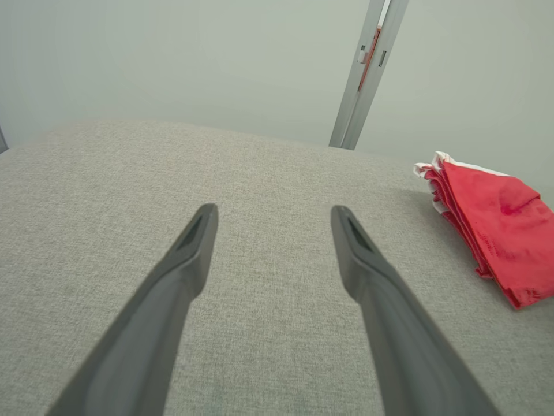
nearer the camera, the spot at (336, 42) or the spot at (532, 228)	the spot at (532, 228)
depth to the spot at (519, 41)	25in
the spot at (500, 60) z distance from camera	26in
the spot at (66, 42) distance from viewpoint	25in
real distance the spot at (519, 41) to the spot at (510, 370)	30in
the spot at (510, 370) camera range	8in
